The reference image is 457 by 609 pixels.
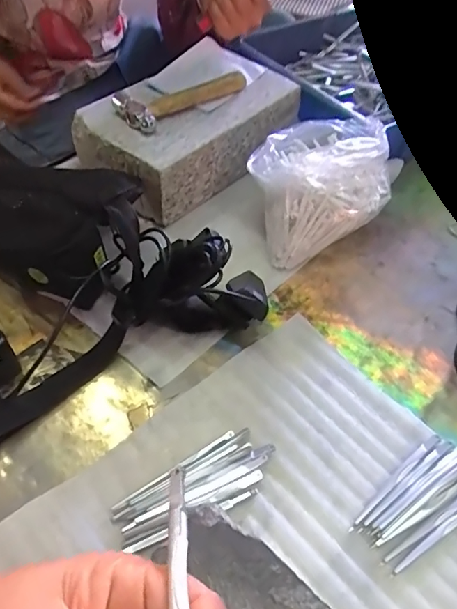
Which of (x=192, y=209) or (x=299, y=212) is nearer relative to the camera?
(x=299, y=212)

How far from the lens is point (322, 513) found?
1.099 ft

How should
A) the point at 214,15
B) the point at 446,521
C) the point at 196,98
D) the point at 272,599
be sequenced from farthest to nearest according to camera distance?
the point at 214,15 > the point at 196,98 > the point at 446,521 > the point at 272,599

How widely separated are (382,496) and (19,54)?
0.80 meters

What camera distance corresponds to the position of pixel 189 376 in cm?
39.4

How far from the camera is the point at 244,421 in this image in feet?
1.21

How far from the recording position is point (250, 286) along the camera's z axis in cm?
39.4

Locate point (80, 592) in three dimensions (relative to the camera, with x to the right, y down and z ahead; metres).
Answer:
(-0.053, 0.102, 0.164)

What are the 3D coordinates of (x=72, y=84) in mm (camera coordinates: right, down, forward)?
(-248, -350, 735)

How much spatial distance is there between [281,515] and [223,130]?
0.38m

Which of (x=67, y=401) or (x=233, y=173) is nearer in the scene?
(x=67, y=401)

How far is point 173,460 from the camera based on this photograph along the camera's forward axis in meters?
0.35

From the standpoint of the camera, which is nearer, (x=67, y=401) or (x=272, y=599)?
(x=272, y=599)

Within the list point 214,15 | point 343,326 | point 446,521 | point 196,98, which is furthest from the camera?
point 214,15

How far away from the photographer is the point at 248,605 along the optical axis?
25.1 centimetres

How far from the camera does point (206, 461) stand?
0.35m

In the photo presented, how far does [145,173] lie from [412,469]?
0.36 meters

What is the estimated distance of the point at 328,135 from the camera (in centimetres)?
52.2

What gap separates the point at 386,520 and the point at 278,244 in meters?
0.27

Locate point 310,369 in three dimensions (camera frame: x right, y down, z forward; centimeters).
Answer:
(7.2, 5.7, 40.6)

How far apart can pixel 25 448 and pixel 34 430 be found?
0.047 ft

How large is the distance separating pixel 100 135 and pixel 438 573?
1.561 feet

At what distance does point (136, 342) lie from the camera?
41.5cm
